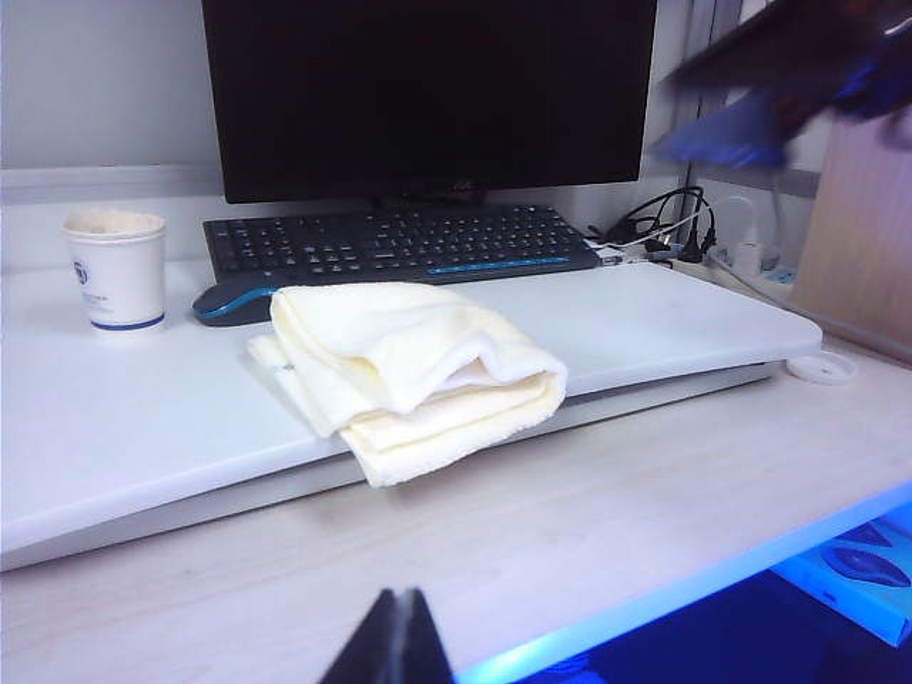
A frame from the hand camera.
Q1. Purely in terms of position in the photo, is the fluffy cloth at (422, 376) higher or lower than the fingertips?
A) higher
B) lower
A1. A)

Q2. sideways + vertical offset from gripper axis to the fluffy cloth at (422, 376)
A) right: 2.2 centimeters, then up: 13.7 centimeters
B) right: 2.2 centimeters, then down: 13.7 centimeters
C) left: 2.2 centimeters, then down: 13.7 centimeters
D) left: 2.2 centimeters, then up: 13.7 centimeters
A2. C)

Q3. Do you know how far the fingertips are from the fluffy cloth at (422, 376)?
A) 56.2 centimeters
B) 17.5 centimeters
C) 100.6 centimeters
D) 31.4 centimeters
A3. D)

